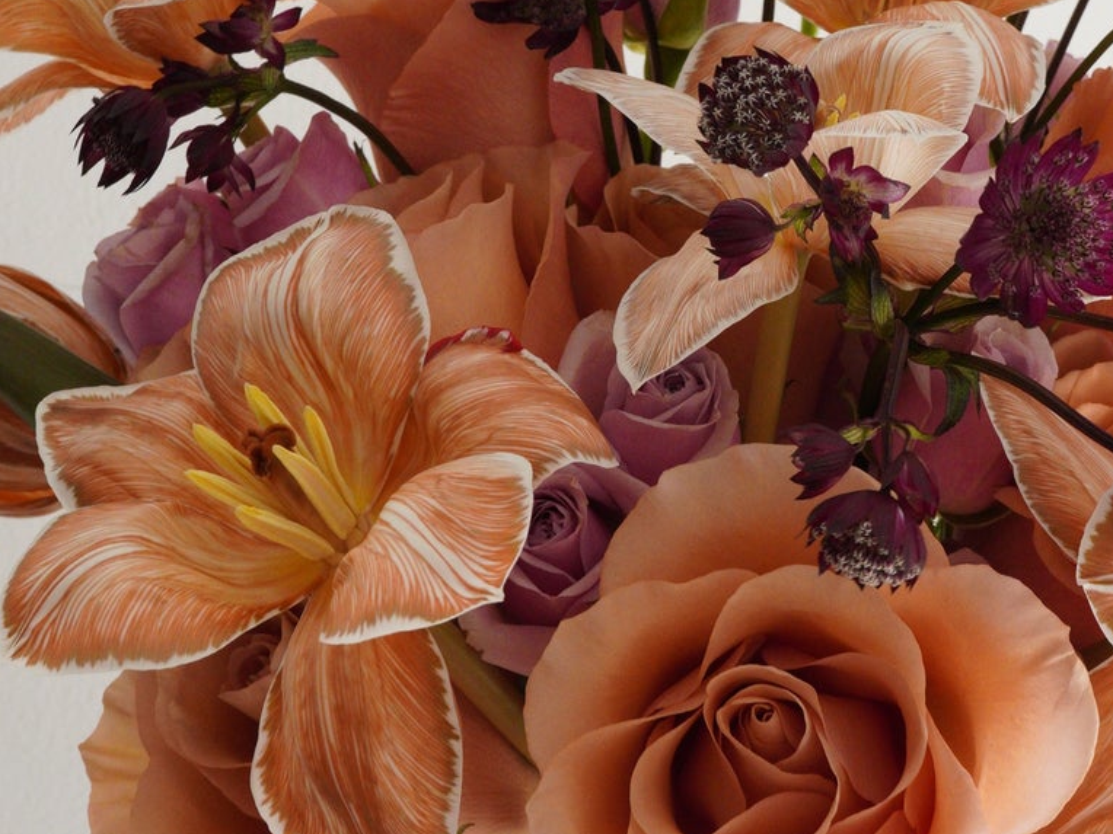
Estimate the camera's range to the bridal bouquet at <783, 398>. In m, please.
0.43 metres.
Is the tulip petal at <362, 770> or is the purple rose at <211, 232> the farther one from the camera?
The purple rose.
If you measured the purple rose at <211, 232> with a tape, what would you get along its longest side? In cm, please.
6 centimetres.
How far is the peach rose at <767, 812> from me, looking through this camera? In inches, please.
15 inches.
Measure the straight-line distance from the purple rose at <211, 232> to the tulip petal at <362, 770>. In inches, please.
5 inches.
